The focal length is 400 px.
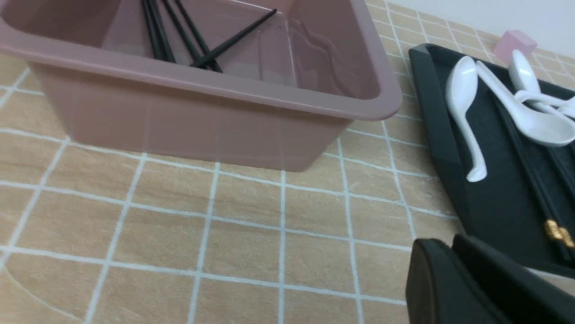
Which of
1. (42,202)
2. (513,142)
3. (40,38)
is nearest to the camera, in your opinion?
(40,38)

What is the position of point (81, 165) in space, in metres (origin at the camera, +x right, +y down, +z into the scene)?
(-0.126, -0.001, 0.248)

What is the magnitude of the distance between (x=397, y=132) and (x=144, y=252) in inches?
9.66

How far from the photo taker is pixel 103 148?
26.0 cm

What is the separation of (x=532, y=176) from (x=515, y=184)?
0.024 metres

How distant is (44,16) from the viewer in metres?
0.231

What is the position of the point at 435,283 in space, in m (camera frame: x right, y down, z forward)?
(0.033, 0.026, 0.093)

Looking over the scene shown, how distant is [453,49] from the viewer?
0.533 metres

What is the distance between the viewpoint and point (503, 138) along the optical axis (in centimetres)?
40.9

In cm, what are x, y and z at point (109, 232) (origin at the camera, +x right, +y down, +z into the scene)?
(-9.9, 3.6, 22.4)

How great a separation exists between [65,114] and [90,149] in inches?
1.45

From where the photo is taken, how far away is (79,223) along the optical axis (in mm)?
222

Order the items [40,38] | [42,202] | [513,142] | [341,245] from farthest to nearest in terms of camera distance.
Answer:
1. [513,142]
2. [341,245]
3. [42,202]
4. [40,38]

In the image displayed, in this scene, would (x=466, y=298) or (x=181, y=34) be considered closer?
(x=466, y=298)

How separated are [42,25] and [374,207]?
23.9cm

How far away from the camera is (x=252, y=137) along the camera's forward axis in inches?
9.80

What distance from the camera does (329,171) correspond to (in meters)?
0.309

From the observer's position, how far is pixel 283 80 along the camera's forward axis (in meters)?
0.368

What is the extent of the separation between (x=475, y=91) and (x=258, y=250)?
11.81 inches

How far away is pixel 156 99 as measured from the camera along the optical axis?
0.212 m

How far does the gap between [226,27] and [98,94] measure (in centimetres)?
22.0

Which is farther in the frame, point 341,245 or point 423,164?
point 423,164

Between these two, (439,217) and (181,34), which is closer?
(439,217)
